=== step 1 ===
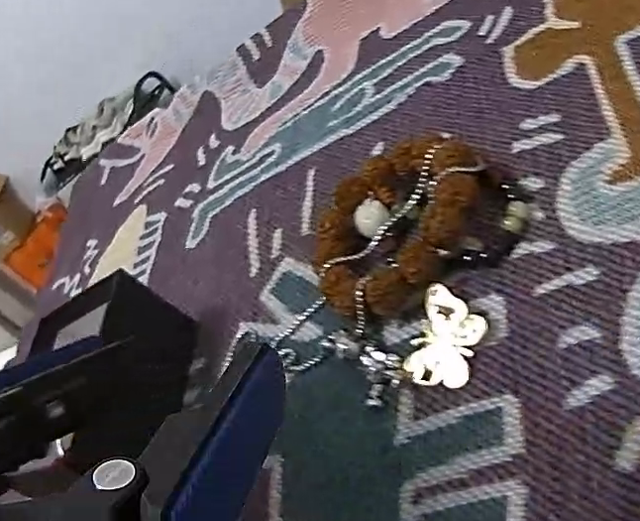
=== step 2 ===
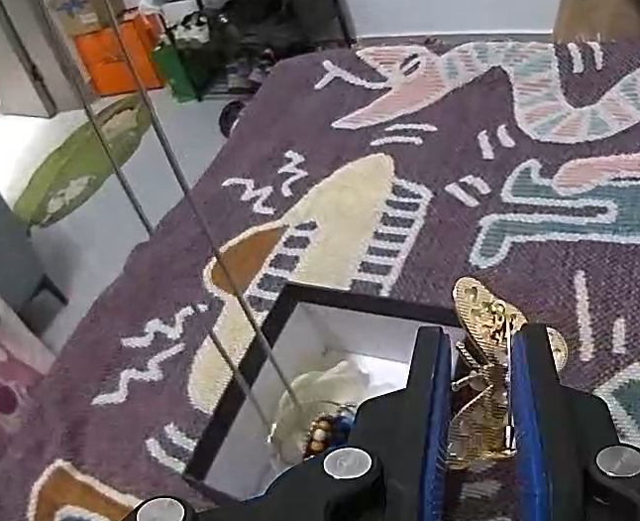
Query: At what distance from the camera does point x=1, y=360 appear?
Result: 138.8 cm
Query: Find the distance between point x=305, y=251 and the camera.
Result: 40.8 cm
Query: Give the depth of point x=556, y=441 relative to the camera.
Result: 8.4 cm
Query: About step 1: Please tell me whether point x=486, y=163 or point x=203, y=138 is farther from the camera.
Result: point x=203, y=138
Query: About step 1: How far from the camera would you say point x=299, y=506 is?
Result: 23.2 cm
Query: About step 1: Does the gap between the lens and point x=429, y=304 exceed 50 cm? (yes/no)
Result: no
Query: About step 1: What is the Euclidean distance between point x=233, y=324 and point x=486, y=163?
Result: 16.1 cm
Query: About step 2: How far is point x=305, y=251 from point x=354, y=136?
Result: 12.3 cm
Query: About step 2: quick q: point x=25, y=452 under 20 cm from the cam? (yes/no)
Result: no
